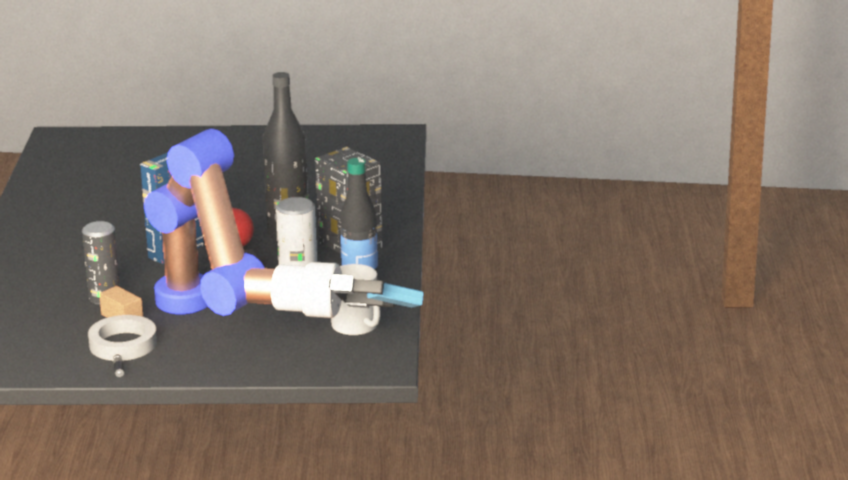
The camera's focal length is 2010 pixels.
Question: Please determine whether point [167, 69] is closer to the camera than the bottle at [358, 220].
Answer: No

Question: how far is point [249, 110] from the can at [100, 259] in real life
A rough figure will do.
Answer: 8 ft

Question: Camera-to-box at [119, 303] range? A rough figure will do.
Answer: 11 ft

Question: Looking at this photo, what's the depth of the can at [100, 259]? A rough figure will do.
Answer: 11 ft

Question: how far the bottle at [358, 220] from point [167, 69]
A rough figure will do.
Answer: 8 ft

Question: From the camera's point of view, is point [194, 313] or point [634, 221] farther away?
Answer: Point [634, 221]

